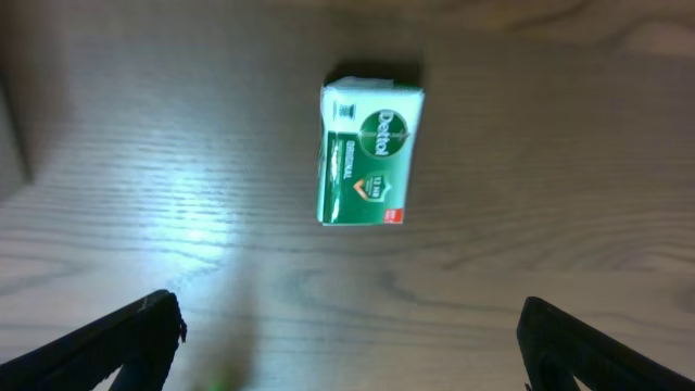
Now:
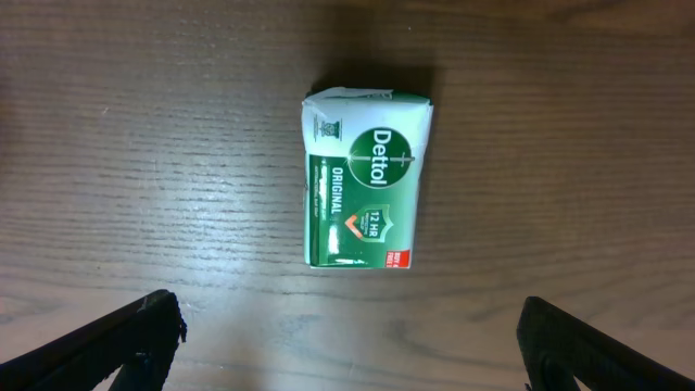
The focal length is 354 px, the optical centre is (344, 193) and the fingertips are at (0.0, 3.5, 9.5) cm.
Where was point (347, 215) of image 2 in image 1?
[355, 180]
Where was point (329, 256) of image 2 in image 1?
[338, 215]
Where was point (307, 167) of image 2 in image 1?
[326, 141]
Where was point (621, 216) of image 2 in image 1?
[560, 183]
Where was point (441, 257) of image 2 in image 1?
[423, 216]
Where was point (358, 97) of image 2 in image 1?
[367, 85]
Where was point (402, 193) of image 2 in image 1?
[398, 162]
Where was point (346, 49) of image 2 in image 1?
[354, 47]
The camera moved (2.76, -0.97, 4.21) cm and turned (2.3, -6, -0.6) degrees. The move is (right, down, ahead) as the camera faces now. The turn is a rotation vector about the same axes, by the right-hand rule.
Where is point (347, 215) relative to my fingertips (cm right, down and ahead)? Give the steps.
Same point in image 1: (355, 180)
Lens distortion: small
With the camera's turn undone = (355, 180) rotated by (-2.3, 6, 0.6) degrees = (392, 194)
Shift in x = 392 - 347 = 45 px
Pixels from centre = 392 - 344 = 48 px
Depth = (focal length · move right - pixels from centre · move ahead) / shift = (354 · 2.76 - 48 · 4.21) / 45 = (977.04 - 202.08) / 45 = 774.96 / 45 = 17.2 cm
Right of the camera = (x - centre x) · depth / focal length = (347 - 344) · 17.2 / 354 = 0.1 cm
Down from the camera = (y - centre y) · depth / focal length = (215 - 193) · 17.2 / 354 = 1.1 cm
From the fingertips = (right, down, depth) - fingertips = (0.1, 1.1, 17.2) - (0.0, 3.5, 9.5) = (0.1, -2.4, 7.7) cm
If I closed now, would that point be between the fingertips? no
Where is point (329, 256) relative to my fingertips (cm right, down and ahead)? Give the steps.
Same point in image 1: (338, 215)
Lens distortion: small
With the camera's turn undone = (338, 215) rotated by (-2.3, 6, 0.6) degrees = (375, 230)
Shift in x = 375 - 329 = 46 px
Pixels from centre = 375 - 344 = 31 px
Depth = (focal length · move right - pixels from centre · move ahead) / shift = (354 · 2.76 - 31 · 4.21) / 46 = (977.04 - 130.51) / 46 = 846.53 / 46 = 18.4 cm
Right of the camera = (x - centre x) · depth / focal length = (329 - 344) · 18.4 / 354 = -0.8 cm
Down from the camera = (y - centre y) · depth / focal length = (256 - 193) · 18.4 / 354 = 3.3 cm
From the fingertips = (right, down, depth) - fingertips = (-0.8, 3.3, 18.4) - (0.0, 3.5, 9.5) = (-0.8, -0.2, 8.9) cm
If I closed now, would that point be between the fingertips? no
